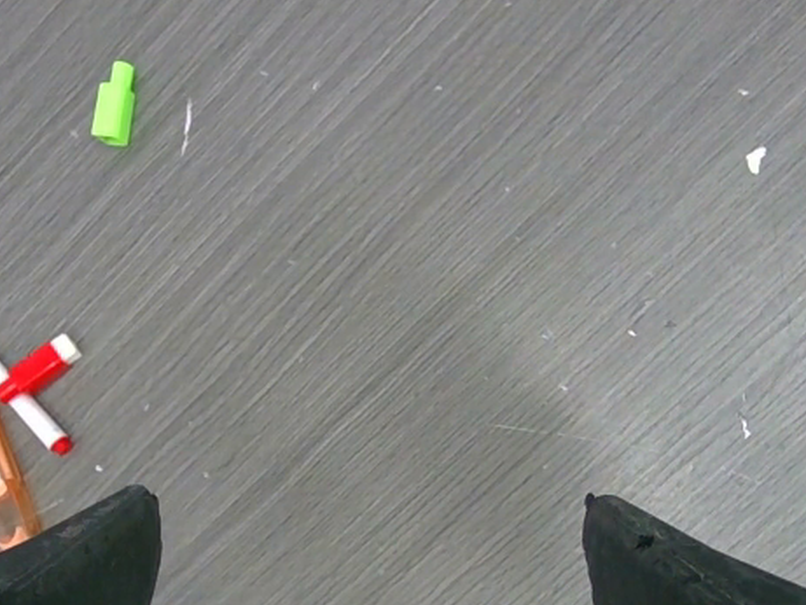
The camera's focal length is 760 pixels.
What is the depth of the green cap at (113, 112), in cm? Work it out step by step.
Actual size ≈ 3.7 cm
Edge pixels: (109, 143), (121, 62)
Size in pixels = √((121 - 109)² + (143 - 62)²) = 82 px
Depth = focal length × actual size / size in pixels = 760 × 3.7 / 82 = 34.3 cm
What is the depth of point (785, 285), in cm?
29.3
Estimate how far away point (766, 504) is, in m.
0.294
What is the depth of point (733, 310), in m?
0.296
